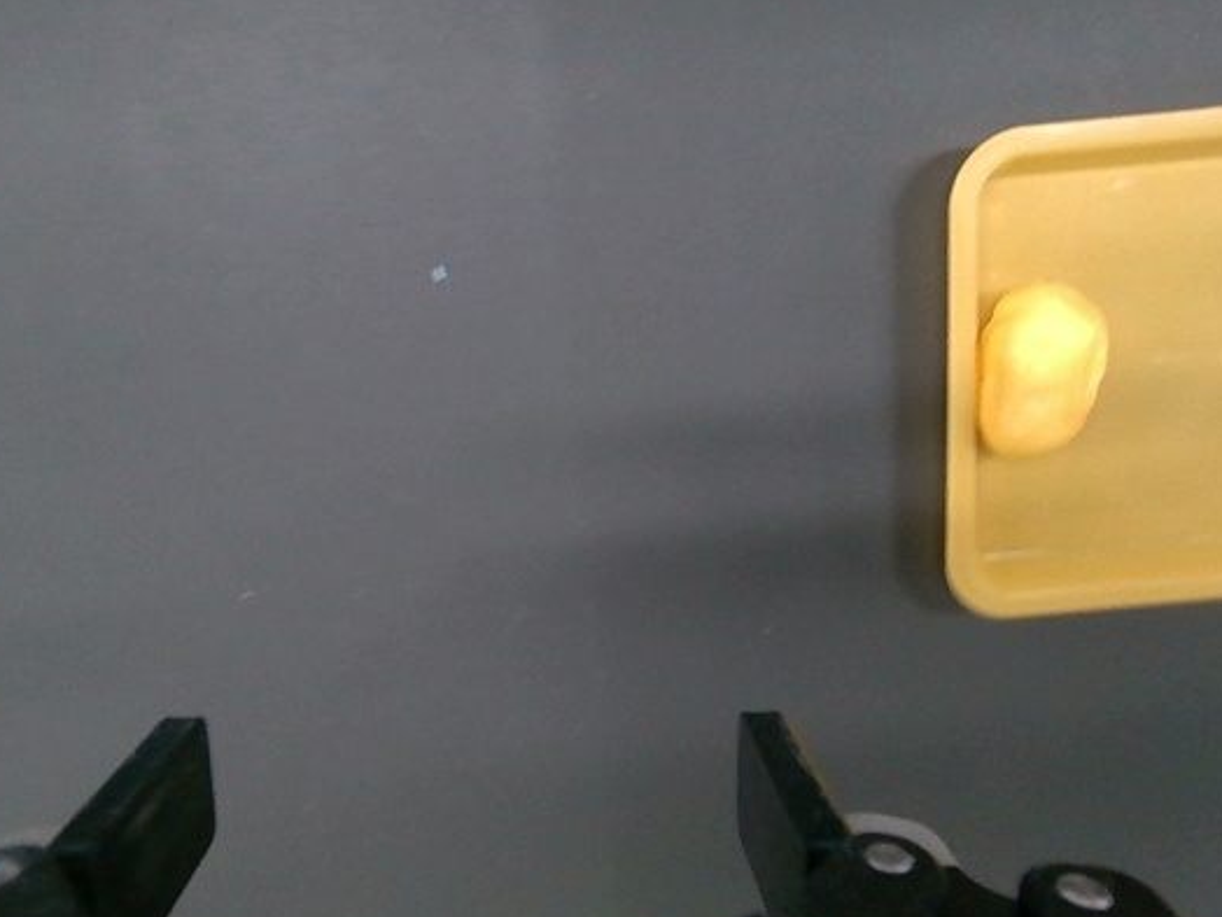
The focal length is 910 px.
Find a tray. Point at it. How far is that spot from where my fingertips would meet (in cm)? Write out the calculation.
Where the fingertips would meet: pixel (477, 774), depth ≈ 16.4 cm
Tray: pixel (994, 575), depth ≈ 51.7 cm
Forward = object depth - fingertip depth = 51.7 - 16.4 = 35.3 cm
Right of the fingertips ≈ 27.5 cm
Down from the fingertips ≈ 2.0 cm
Total distance = √(forward² + right² + down²) = √(35.3² + 27.5² + 2.0²) = 44.8 cm
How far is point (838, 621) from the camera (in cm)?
53.5
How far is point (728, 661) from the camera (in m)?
0.540
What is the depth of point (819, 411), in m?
0.508
